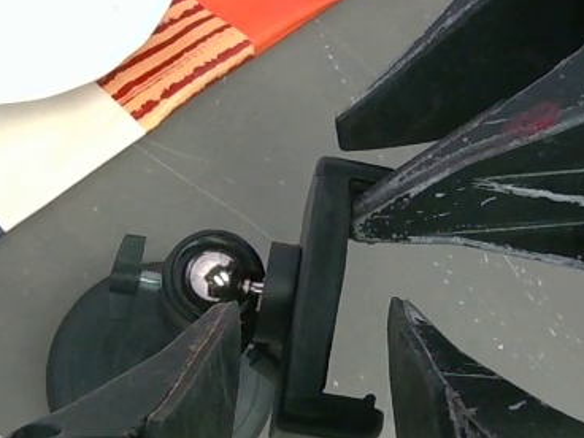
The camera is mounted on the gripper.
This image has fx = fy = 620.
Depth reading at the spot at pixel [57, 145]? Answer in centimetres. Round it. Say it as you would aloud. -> thirty-four centimetres
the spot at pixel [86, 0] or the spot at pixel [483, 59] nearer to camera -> the spot at pixel [483, 59]
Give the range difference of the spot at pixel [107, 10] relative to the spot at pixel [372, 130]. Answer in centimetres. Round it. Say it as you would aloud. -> seventeen centimetres
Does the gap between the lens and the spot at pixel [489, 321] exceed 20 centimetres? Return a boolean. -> true
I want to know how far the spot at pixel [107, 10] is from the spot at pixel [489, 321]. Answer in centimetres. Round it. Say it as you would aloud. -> twenty-nine centimetres
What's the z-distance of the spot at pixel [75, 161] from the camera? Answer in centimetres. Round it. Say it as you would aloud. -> thirty-four centimetres
